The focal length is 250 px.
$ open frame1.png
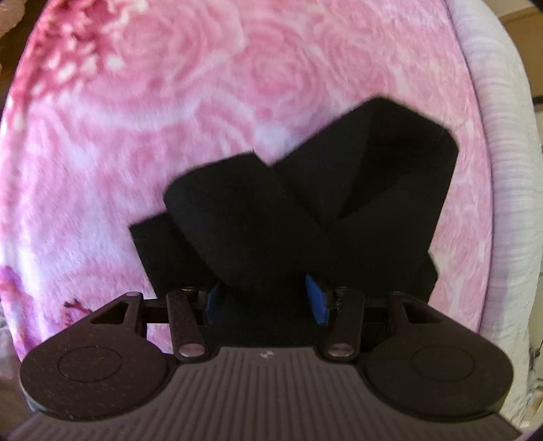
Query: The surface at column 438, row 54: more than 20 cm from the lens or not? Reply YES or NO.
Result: YES
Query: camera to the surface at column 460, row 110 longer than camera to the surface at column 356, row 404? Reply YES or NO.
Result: YES
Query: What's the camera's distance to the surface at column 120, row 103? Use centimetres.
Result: 14.6
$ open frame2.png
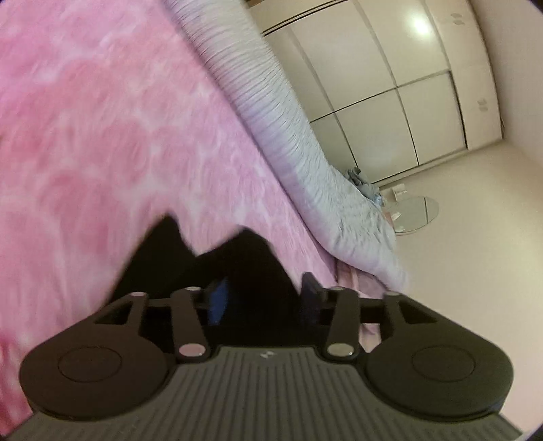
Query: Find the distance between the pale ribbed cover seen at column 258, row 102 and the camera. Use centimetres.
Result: 65.3
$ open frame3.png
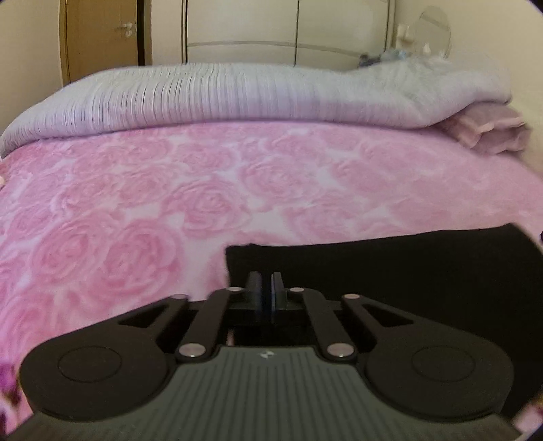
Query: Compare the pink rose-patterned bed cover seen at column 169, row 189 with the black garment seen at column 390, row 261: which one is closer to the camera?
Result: black garment
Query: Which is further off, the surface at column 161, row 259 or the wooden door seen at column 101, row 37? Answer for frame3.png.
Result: wooden door seen at column 101, row 37
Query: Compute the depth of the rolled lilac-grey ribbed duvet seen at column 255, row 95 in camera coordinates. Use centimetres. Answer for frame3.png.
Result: 55.5
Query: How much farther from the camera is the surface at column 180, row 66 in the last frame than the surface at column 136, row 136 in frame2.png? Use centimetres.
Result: 41.7
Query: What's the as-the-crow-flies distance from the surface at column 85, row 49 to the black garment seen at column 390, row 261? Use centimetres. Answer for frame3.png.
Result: 231.7
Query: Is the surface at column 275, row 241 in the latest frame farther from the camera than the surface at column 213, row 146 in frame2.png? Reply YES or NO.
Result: NO
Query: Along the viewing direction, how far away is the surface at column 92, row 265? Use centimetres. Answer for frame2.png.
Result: 20.1
